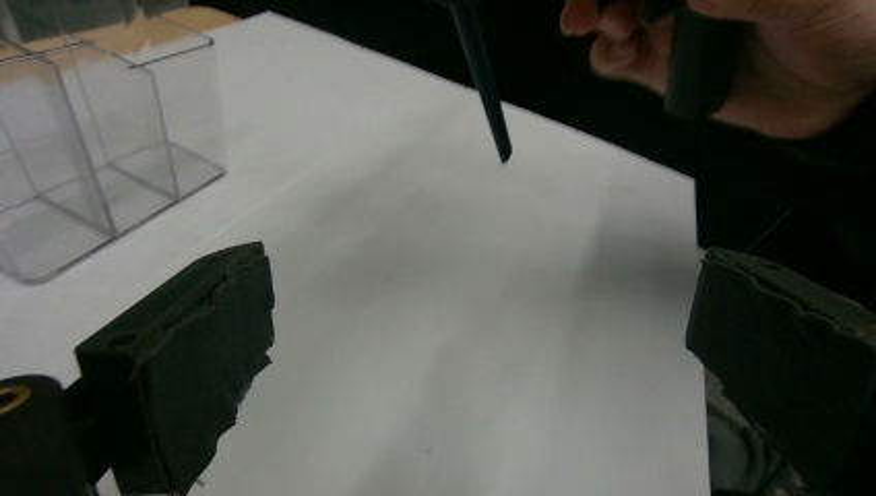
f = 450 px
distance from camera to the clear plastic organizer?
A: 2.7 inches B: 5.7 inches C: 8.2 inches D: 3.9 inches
C: 8.2 inches
